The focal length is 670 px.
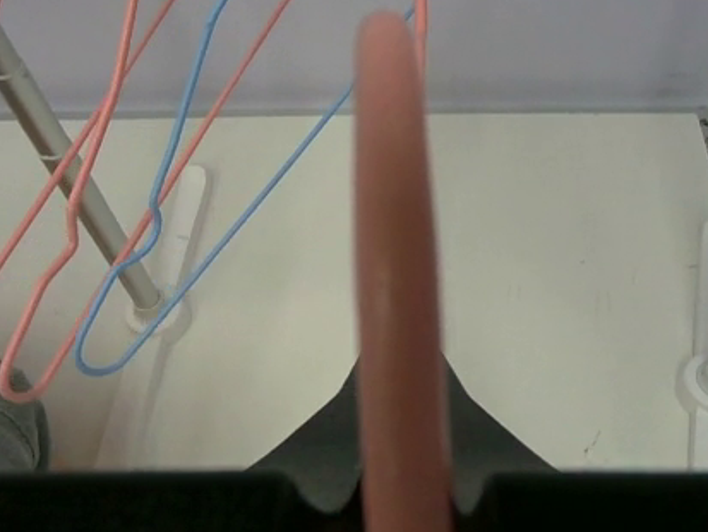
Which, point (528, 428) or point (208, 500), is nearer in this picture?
point (208, 500)

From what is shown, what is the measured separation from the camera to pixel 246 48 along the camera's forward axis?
2.552ft

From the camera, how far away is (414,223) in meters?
0.064

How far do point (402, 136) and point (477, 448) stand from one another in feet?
0.138

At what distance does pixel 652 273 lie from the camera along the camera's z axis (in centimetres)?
65.7

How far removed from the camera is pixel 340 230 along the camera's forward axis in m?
0.723

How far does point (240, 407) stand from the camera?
62.4cm

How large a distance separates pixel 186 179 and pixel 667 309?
524 millimetres

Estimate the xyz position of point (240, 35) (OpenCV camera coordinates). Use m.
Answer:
(-0.125, -0.257, 0.762)

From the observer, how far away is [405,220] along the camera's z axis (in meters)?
0.064

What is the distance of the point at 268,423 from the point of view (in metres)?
0.613

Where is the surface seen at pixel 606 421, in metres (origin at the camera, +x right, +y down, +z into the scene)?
(0.225, 0.139, 0.581)

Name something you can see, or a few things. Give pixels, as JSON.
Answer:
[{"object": "pink wire hanger", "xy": [407, 280]}]

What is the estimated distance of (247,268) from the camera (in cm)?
70.7

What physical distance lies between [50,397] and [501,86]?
586 mm

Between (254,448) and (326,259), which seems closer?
(254,448)

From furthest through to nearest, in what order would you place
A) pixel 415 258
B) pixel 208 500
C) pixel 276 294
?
pixel 276 294 > pixel 415 258 > pixel 208 500

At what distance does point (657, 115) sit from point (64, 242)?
0.690m
